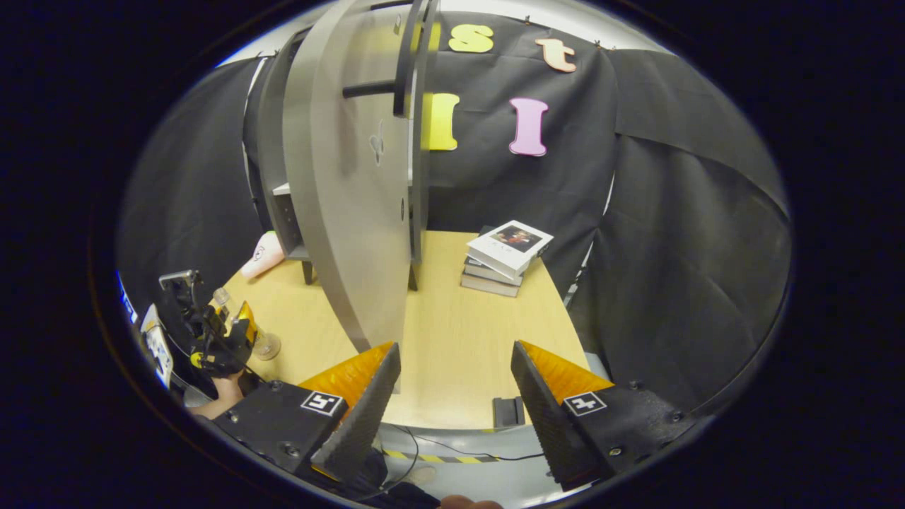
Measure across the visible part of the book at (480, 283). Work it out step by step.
Physical span ≈ 15.7 cm
Edges: (461, 278), (517, 293)
Span in the image = sqrt((517 - 461)^2 + (293 - 278)^2) = 58 px
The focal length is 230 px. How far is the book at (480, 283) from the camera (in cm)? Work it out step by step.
Depth = focal length * physical span / span in the image = 230 * 15.7 / 58 = 62.3 cm
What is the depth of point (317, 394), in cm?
6.7
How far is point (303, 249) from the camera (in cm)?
44.4
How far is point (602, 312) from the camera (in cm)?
89.4
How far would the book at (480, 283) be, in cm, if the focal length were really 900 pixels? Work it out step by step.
Depth = focal length * physical span / span in the image = 900 * 15.7 / 58 = 243.6 cm
